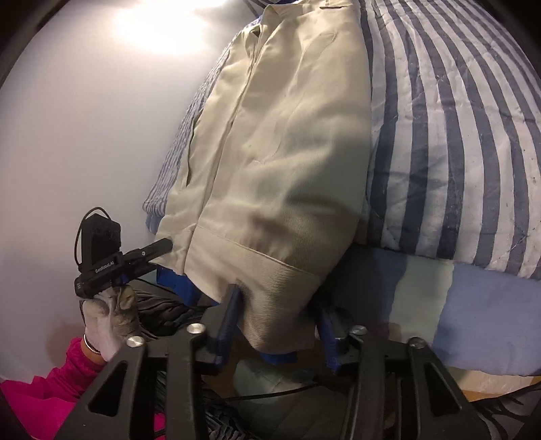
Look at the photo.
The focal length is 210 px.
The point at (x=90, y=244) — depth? Around 22.5 centimetres.
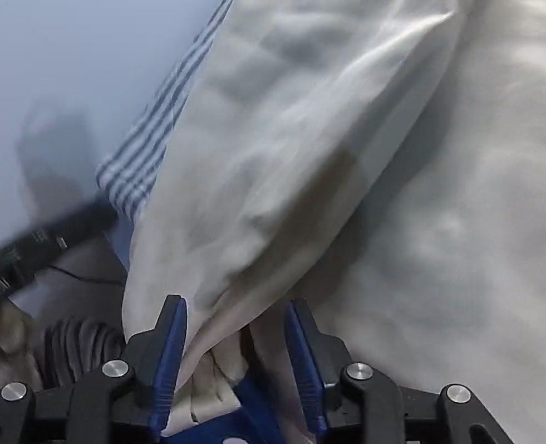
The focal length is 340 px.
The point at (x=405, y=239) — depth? Around 14.6 centimetres.
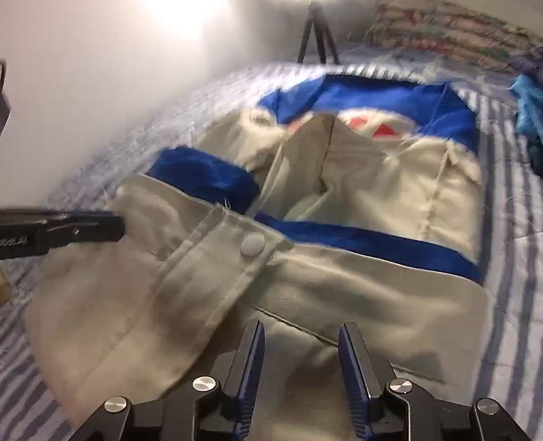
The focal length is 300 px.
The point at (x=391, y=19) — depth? Around 86.1 centimetres.
